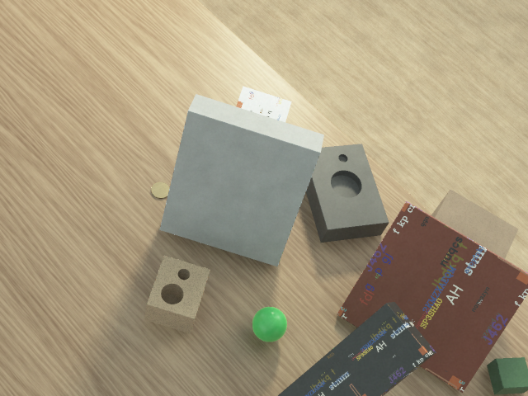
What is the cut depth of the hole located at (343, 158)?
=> 5 millimetres
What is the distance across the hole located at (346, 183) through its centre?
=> 41 millimetres
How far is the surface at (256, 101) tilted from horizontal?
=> 0°
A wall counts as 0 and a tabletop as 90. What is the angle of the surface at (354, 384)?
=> 48°
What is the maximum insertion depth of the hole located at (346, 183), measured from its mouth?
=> 12 millimetres
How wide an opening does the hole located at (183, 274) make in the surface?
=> 14 millimetres
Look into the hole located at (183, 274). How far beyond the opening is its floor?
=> 24 millimetres
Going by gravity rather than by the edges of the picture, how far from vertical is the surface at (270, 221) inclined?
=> 20°
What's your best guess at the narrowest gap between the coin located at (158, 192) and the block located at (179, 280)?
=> 100 millimetres
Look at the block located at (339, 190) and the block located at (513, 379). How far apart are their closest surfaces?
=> 204 millimetres
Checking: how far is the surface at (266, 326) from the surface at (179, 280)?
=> 110 millimetres
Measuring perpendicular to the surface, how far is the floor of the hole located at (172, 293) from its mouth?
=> 29 millimetres
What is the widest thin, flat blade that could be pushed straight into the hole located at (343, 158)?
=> 12 millimetres
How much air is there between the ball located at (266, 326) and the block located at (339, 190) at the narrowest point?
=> 121 millimetres
